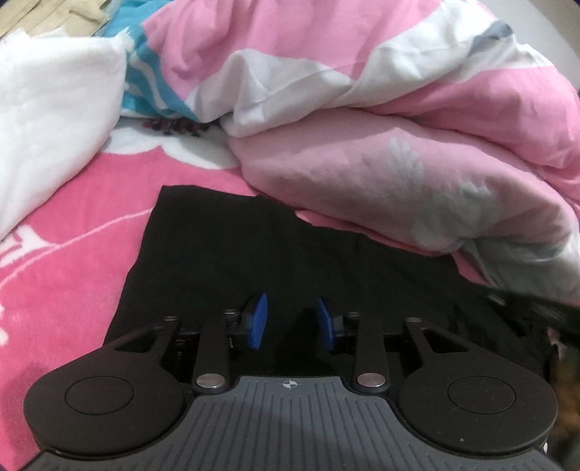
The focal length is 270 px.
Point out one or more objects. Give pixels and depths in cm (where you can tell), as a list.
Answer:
- white pillow (47, 120)
- pink blanket (72, 261): 11.2 cm
- black garment (232, 250): 16.4 cm

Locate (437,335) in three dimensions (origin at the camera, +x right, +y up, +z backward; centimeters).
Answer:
(5.1, -3.4, -8.1)

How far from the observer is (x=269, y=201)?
0.207 meters

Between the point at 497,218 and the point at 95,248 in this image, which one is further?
the point at 497,218

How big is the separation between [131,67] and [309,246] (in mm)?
212

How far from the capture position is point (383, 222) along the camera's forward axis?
22.9 cm

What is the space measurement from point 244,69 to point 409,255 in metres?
0.212

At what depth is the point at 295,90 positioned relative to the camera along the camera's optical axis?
0.569 feet

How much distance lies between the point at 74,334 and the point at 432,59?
266 mm

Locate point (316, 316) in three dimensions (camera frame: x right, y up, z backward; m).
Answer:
(0.014, -0.044, -0.152)

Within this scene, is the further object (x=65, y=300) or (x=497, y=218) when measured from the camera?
(x=497, y=218)

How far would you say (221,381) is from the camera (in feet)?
0.202

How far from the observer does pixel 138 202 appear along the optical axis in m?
0.162

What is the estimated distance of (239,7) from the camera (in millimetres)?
158

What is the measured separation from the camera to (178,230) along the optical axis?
6.10 inches

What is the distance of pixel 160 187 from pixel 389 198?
17.4 centimetres

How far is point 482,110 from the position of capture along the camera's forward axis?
159 millimetres

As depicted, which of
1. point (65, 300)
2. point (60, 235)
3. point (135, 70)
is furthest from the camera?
point (135, 70)
